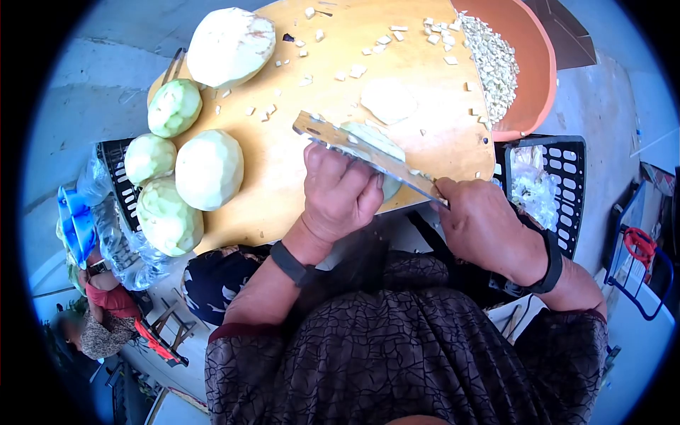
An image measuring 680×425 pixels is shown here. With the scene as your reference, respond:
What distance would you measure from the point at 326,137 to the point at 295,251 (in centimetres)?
15.4

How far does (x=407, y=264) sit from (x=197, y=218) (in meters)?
0.35

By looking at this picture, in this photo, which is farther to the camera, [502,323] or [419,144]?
[502,323]

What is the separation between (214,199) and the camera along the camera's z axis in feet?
0.77

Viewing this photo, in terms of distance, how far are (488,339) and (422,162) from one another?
0.26m

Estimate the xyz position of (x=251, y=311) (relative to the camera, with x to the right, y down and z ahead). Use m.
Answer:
(-0.134, 0.119, 0.231)

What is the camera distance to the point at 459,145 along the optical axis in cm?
30.3

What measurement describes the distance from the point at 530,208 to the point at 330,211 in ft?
2.23

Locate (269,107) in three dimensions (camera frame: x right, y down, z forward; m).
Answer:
(-0.129, -0.159, 0.269)

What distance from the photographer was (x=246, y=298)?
23.7 cm

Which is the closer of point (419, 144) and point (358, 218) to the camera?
point (358, 218)

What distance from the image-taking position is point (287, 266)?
248 millimetres

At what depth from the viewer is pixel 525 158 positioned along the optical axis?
52.0 cm

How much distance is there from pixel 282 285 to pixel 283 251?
0.04 metres

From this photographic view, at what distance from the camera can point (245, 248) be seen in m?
0.33

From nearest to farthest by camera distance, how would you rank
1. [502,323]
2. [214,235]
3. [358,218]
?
[358,218], [214,235], [502,323]

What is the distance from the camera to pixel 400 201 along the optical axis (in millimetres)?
335

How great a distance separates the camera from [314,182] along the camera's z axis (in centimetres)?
21.4

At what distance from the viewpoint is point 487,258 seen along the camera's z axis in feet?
0.54

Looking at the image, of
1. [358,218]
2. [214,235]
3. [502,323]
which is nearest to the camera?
[358,218]

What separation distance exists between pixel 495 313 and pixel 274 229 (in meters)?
1.08

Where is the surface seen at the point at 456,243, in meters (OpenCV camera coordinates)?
(0.090, 0.024, 0.185)
